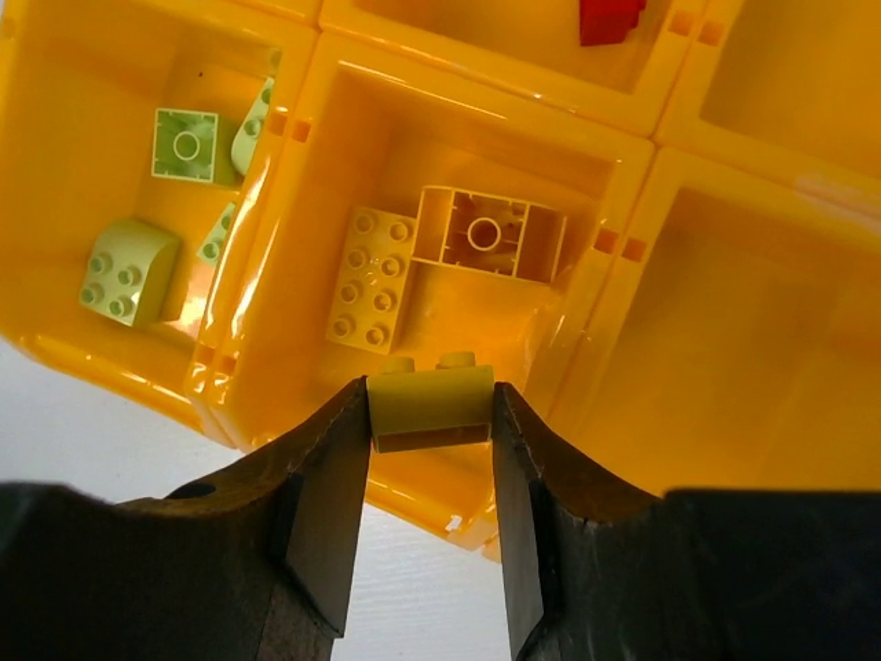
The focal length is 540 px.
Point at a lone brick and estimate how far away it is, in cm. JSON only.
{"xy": [610, 21], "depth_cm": 21.1}
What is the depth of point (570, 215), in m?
0.24
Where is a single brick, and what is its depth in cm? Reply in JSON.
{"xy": [430, 402], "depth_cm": 14.4}
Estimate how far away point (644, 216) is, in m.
0.17
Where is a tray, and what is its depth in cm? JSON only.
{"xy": [647, 181], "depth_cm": 17.0}
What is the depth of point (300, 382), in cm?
25.7
